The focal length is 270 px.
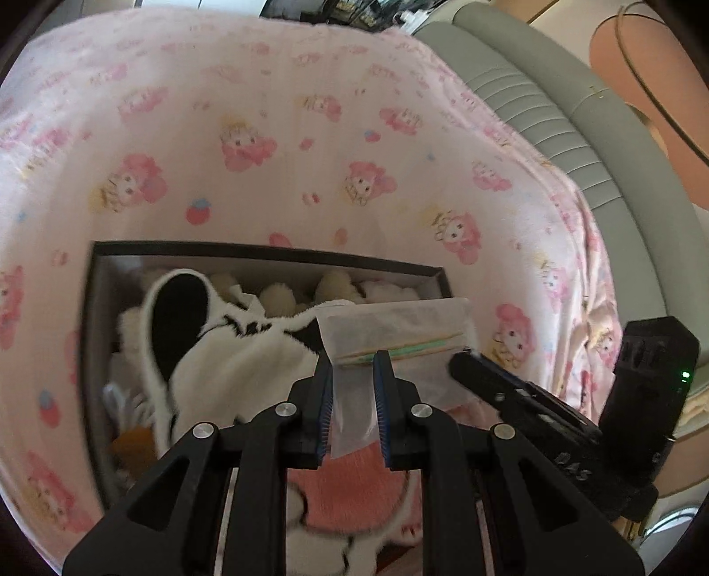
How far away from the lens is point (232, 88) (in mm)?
320

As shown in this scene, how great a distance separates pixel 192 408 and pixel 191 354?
0.027 m

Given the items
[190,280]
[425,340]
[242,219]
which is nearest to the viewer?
[190,280]

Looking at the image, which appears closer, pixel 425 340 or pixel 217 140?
pixel 425 340

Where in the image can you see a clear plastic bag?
(399, 337)

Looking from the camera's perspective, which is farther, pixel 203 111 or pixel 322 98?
pixel 322 98

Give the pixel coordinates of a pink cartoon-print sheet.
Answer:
[309,132]

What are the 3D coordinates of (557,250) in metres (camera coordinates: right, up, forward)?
(0.353, 0.068, 0.371)

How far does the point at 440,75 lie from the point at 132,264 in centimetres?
86.2

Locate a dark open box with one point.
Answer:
(266, 254)

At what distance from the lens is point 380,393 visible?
95mm

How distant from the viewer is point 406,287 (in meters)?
0.254

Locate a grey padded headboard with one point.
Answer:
(576,110)

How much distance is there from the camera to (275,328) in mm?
143

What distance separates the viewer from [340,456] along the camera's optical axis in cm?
11.6

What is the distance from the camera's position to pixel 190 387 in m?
0.109

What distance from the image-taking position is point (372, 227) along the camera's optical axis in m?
0.349

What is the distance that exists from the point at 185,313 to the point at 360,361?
0.097 meters

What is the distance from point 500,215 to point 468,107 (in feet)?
1.302

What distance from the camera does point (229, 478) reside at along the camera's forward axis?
61mm

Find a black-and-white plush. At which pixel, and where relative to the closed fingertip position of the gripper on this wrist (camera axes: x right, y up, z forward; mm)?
(230, 350), offset (-61, 4, -6)

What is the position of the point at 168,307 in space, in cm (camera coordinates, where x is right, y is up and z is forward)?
(-9.8, -1.0, 12.0)
